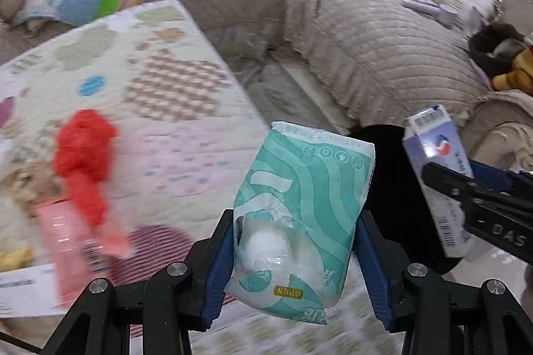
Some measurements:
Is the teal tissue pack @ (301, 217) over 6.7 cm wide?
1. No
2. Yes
1
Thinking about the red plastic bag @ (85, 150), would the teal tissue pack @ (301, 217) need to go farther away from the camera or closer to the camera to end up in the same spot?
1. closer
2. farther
2
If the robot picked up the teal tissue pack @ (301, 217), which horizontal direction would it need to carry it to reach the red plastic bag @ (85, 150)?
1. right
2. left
2
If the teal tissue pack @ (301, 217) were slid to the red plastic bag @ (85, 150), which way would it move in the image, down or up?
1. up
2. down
1
